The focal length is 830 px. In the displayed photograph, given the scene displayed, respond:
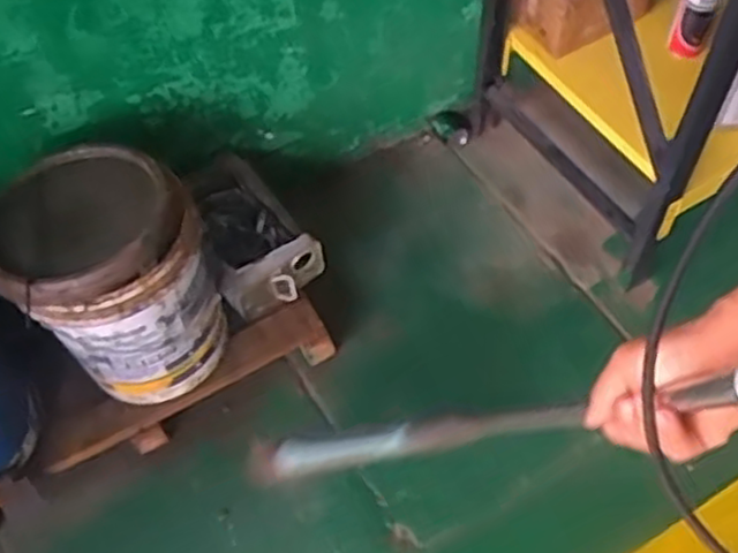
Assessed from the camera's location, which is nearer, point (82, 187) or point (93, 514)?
point (82, 187)

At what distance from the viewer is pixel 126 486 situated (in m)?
1.327

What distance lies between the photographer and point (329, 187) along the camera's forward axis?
162.9cm

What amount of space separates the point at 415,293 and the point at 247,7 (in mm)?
572

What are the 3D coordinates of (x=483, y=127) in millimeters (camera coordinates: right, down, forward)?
(236, -307, 1692)

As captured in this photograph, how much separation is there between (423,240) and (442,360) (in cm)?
27.4

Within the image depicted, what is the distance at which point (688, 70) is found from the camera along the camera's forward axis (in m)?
1.485

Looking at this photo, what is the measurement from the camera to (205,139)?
143.2 centimetres

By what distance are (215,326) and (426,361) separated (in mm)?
382

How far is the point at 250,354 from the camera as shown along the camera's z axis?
4.488 ft

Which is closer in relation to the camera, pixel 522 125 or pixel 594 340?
pixel 594 340

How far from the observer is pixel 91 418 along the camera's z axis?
1.299 meters

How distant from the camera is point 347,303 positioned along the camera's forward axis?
153.1 cm

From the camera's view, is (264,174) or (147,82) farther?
(264,174)

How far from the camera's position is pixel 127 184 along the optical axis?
1.181 metres

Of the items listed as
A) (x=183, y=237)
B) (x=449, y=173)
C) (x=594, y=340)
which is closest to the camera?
(x=183, y=237)

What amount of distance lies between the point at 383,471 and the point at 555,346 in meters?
0.406

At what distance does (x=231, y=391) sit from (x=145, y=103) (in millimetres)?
484

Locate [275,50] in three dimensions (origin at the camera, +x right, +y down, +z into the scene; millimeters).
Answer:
(-155, -375, 1376)

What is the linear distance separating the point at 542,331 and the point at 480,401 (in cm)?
16.9

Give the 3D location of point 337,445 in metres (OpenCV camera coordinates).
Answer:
(-0.043, 0.229, 1.125)

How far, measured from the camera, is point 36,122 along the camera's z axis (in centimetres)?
125.7

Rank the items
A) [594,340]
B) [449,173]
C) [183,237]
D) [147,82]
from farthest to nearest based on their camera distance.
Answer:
1. [449,173]
2. [594,340]
3. [147,82]
4. [183,237]
